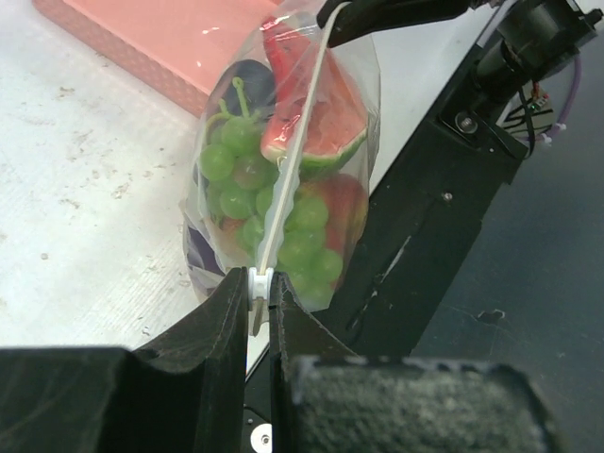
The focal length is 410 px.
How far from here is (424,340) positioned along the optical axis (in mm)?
467

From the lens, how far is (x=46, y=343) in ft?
1.254

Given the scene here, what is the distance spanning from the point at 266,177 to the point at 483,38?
0.528 meters

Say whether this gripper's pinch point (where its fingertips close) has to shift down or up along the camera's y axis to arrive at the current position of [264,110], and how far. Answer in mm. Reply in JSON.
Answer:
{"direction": "up", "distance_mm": 82}

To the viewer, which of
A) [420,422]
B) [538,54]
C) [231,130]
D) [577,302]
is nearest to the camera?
[420,422]

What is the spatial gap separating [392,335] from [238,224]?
31.2 centimetres

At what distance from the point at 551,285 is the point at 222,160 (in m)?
0.480

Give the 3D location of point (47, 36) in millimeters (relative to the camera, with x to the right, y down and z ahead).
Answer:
(-295, -221, 453)

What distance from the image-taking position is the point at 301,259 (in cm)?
21.1

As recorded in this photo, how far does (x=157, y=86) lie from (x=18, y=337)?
0.299 m

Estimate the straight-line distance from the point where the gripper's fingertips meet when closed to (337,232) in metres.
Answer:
0.092

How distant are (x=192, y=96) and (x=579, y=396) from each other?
55.8 cm

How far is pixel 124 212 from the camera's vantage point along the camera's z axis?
42.7 centimetres

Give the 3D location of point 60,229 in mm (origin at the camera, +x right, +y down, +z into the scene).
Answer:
(-252, 3, 409)

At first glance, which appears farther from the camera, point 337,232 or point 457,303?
point 457,303

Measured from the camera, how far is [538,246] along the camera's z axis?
0.529 meters

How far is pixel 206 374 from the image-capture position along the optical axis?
58 mm

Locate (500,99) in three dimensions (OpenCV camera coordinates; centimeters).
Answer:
(25.7, -16.5, 54.8)

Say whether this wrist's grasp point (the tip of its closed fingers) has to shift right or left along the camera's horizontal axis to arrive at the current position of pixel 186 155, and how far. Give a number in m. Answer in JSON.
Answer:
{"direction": "left", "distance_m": 0.116}

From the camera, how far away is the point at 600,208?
1.851ft

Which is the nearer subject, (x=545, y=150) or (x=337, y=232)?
(x=337, y=232)

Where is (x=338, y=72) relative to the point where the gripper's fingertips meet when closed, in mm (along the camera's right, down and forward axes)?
(36, -111, 98)

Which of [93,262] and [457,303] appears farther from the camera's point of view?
[457,303]

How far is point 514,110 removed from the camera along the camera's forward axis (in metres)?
0.567

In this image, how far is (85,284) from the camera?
402mm

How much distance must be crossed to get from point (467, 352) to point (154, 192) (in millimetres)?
396

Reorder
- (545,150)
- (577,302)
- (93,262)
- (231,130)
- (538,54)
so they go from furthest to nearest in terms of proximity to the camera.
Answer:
1. (545,150)
2. (577,302)
3. (538,54)
4. (93,262)
5. (231,130)
